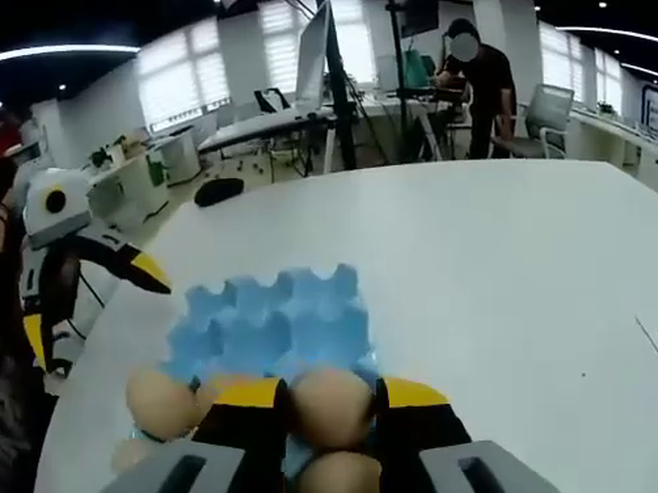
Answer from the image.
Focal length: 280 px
> Between the surface at (x=189, y=67) and the blue egg tray at (x=268, y=320), which is nearer the lens?
The blue egg tray at (x=268, y=320).
> Camera-to-surface at (x=131, y=194) range?
8.1ft.
> Given the surface at (x=148, y=207) and the surface at (x=341, y=441), return the one closer to the camera.
The surface at (x=341, y=441).
> which one closer to camera, the surface at (x=513, y=251) or the surface at (x=266, y=58)?
The surface at (x=513, y=251).
> 1.6ft — is the surface at (x=144, y=287) closer than that to the camera? (Y/N)
Y.
